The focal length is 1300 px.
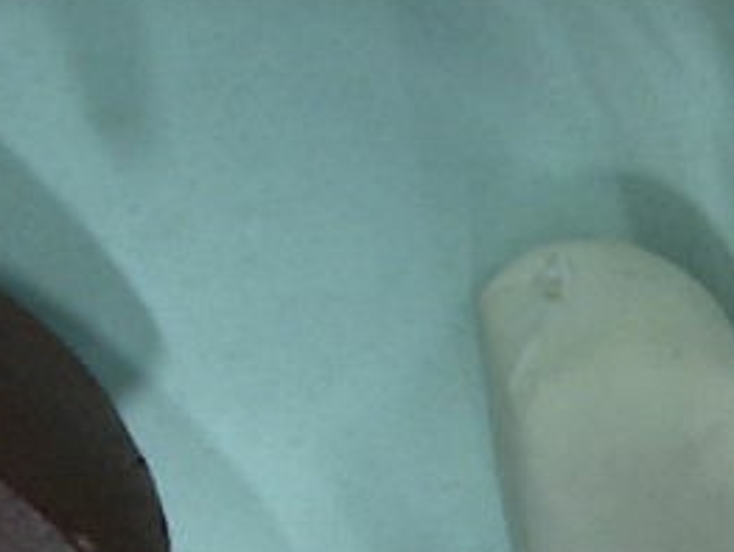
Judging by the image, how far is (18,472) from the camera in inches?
6.46

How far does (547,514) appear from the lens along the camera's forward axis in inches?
7.40

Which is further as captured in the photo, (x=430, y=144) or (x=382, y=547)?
(x=382, y=547)

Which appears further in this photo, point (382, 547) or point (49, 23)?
point (382, 547)

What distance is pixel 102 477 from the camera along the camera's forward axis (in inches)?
6.99

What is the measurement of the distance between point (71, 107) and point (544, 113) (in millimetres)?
68

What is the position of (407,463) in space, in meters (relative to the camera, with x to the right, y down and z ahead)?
(0.007, 0.031, 0.223)

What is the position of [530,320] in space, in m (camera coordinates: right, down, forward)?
(0.023, 0.006, 0.186)

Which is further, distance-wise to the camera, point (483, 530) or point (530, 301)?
point (483, 530)

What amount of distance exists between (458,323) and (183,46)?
65 millimetres

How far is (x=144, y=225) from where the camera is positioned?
0.191m

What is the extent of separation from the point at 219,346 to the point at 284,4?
5.7 cm

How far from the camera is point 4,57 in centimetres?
17.4

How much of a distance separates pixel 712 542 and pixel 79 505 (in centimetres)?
8.9

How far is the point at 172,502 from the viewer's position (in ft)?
0.721

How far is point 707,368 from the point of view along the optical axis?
0.179m

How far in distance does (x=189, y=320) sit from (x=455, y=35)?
60 millimetres

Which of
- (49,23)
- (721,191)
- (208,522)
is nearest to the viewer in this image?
(49,23)

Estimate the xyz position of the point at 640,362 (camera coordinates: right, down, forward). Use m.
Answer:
(0.037, 0.012, 0.177)

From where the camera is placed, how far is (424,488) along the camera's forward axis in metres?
0.226

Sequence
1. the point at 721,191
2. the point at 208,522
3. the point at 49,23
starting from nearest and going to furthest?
1. the point at 49,23
2. the point at 721,191
3. the point at 208,522

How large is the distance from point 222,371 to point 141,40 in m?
0.057

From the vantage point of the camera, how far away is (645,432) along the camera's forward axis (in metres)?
0.181
